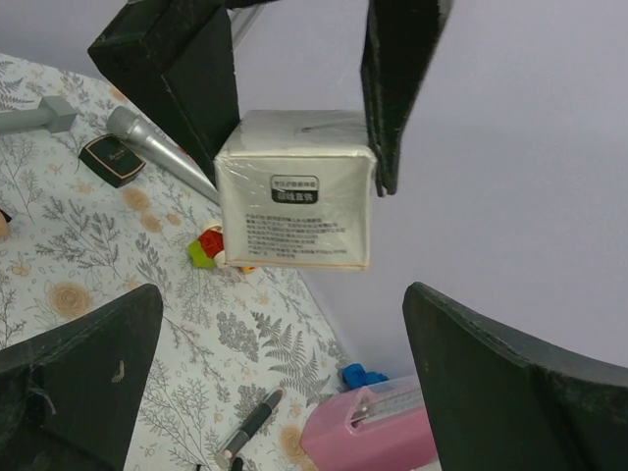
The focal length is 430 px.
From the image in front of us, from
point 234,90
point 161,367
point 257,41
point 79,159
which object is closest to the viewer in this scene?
point 234,90

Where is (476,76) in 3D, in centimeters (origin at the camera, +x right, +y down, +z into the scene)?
(20.5, -20.2, 55.4)

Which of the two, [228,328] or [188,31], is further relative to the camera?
[228,328]

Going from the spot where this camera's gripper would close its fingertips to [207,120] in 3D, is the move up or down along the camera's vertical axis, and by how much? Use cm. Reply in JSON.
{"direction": "up", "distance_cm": 6.4}

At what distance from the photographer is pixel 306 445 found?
482mm

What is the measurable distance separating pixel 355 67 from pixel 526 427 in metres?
0.641

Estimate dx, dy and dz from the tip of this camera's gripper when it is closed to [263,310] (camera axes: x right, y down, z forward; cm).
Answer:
(-5.9, 8.4, 43.3)

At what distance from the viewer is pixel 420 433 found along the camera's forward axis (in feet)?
1.419

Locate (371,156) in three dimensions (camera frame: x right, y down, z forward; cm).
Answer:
(1.9, -2.6, 14.2)

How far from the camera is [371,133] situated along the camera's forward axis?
146 mm

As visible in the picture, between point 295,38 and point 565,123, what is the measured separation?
0.424 meters

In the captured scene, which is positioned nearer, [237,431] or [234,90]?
[234,90]

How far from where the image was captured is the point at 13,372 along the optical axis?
6.8 centimetres

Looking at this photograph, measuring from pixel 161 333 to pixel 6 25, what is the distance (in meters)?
0.487

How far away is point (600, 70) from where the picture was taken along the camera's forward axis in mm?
487

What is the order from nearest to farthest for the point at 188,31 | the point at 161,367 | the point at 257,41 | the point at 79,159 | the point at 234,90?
the point at 188,31 < the point at 234,90 < the point at 161,367 < the point at 79,159 < the point at 257,41

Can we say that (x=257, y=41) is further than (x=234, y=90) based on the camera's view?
Yes

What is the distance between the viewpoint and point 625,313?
48.4 centimetres

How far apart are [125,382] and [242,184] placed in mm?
73

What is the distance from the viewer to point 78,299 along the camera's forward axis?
1.320 ft

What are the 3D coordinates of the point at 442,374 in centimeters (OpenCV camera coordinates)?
(3.4, 3.7, 11.5)

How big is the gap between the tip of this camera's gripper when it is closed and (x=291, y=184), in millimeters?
38

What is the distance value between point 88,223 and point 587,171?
1.861 ft

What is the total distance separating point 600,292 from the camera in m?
0.495

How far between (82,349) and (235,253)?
79mm

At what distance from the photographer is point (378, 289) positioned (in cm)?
64.2

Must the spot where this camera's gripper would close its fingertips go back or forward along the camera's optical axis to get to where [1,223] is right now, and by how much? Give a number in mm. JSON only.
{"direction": "forward", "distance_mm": 216}
